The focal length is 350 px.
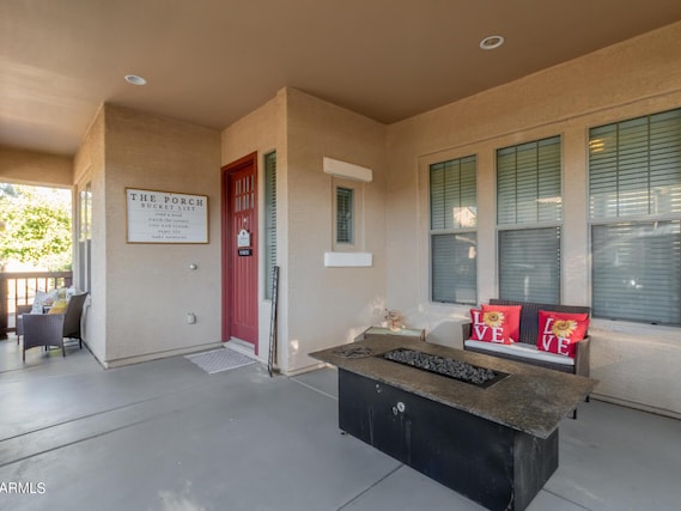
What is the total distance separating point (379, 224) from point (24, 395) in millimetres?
4259

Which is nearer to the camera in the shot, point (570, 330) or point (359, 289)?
point (570, 330)

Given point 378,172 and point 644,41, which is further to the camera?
point 378,172

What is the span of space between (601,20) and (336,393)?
12.7 feet

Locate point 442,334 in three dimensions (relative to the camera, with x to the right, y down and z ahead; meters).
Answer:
(1.27, 0.98, 4.33)

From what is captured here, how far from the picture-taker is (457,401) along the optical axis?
5.71ft

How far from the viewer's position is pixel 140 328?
438 centimetres

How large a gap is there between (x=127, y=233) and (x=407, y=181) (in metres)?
3.63

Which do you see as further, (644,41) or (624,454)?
(644,41)

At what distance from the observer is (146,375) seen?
3903 millimetres

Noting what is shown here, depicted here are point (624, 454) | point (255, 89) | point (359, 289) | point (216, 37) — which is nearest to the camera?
point (624, 454)

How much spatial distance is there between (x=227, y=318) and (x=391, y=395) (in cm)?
348

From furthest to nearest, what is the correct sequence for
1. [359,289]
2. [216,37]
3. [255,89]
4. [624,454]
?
[359,289] > [255,89] > [216,37] > [624,454]

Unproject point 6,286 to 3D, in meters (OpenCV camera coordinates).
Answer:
(-5.50, 0.51, 5.82)

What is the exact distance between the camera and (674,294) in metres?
2.90

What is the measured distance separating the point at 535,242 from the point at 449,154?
4.86 ft

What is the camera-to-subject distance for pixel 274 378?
378cm

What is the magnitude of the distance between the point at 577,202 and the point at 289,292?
3055 millimetres

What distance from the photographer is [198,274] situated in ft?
16.0

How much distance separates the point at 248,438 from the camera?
2.54m

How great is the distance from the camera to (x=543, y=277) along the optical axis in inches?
143

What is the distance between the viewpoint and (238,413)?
295 centimetres

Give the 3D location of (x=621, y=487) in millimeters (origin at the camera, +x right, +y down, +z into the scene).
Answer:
(1587, 1309, 1947)
